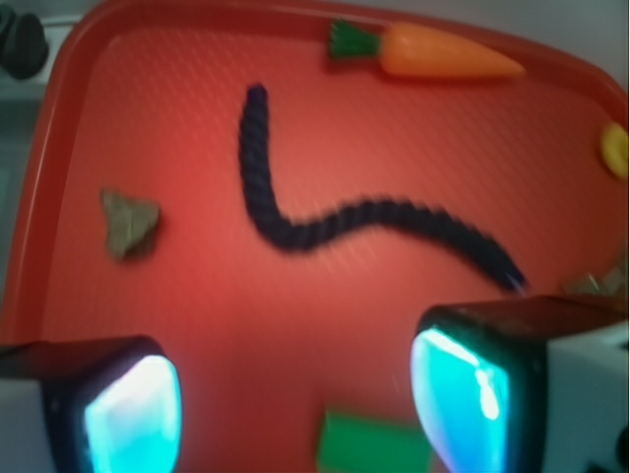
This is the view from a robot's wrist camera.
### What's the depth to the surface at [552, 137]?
Roughly 8 inches from the viewpoint.

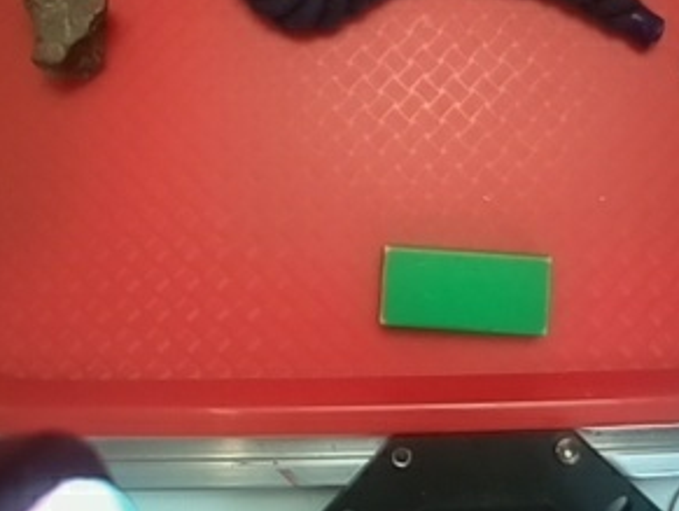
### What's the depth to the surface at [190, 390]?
Roughly 12 inches from the viewpoint.

